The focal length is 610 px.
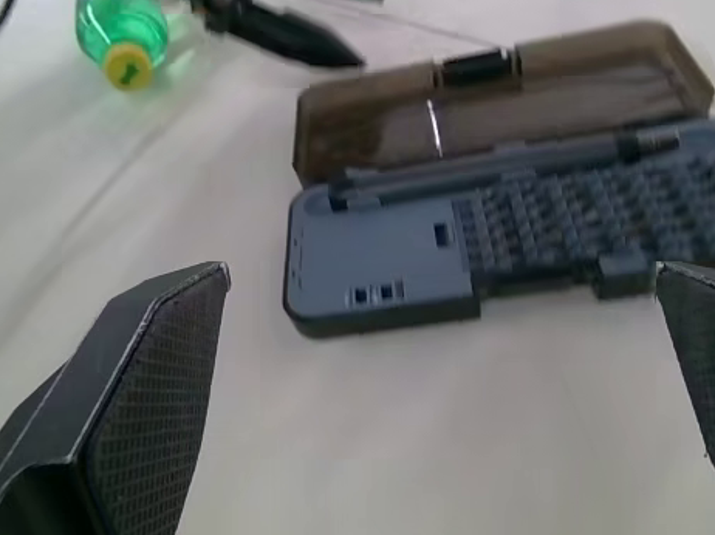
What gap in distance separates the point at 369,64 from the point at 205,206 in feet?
0.47

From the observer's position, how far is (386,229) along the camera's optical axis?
279 millimetres

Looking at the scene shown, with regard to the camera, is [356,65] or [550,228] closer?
[550,228]

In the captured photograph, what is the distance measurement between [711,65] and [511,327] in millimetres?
196

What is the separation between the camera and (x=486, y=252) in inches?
10.06

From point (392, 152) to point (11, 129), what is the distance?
0.29m

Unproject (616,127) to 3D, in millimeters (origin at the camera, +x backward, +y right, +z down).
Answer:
(-297, 127, -69)

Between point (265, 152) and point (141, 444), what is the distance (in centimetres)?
30.0

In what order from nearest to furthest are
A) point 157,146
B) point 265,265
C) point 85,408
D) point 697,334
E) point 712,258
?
1. point 85,408
2. point 697,334
3. point 712,258
4. point 265,265
5. point 157,146

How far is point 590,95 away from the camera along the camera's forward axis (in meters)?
0.32

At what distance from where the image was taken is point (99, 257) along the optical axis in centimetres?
32.8

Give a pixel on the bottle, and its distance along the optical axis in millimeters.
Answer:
(123,20), 413 millimeters

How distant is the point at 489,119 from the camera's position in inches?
12.74

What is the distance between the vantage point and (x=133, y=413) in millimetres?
66

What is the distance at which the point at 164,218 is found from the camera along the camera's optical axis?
1.103 feet

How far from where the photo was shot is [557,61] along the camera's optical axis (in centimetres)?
34.0

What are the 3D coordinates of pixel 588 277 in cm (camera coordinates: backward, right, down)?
(-24.8, 9.4, 0.4)

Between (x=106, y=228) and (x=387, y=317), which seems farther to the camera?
(x=106, y=228)
